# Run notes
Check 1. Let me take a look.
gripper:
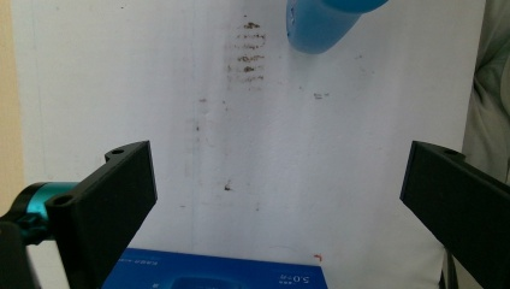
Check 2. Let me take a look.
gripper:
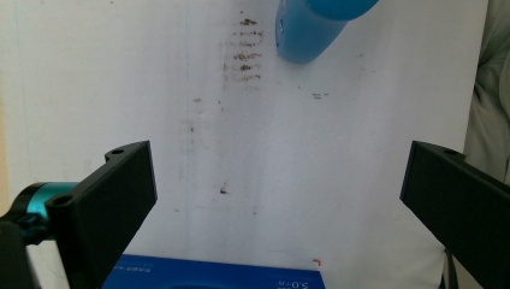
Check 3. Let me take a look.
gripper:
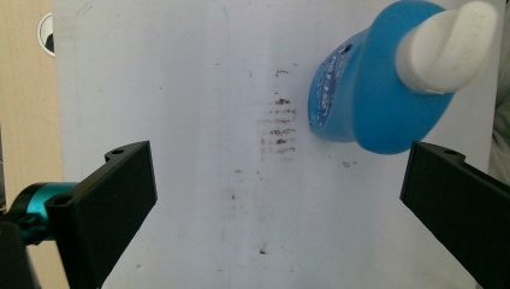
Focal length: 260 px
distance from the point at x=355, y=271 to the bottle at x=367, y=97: 25.8 cm
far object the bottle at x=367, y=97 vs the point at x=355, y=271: the point at x=355, y=271
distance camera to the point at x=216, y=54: 29.5 cm
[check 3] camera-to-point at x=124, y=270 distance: 32.2 cm
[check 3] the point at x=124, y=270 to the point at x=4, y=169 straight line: 20.7 cm
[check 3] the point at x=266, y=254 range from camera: 31.5 cm
